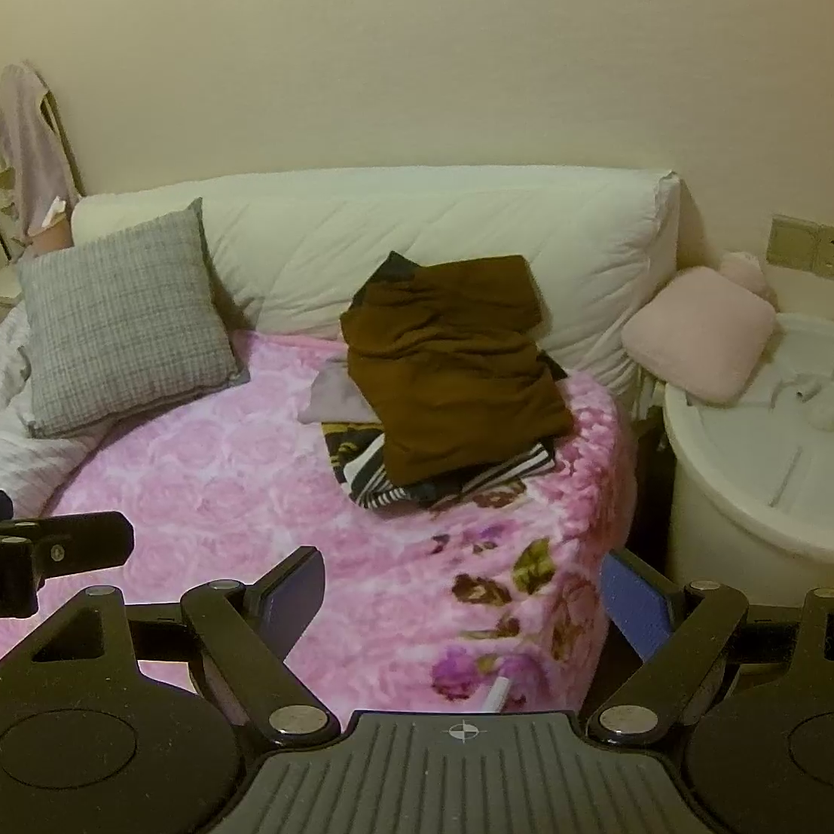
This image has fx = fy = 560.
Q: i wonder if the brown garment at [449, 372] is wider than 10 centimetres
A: yes
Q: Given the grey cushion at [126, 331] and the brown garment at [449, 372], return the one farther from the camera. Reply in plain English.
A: The grey cushion, I'd say.
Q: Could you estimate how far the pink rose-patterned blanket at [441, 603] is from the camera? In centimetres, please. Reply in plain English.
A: About 59.2 centimetres.
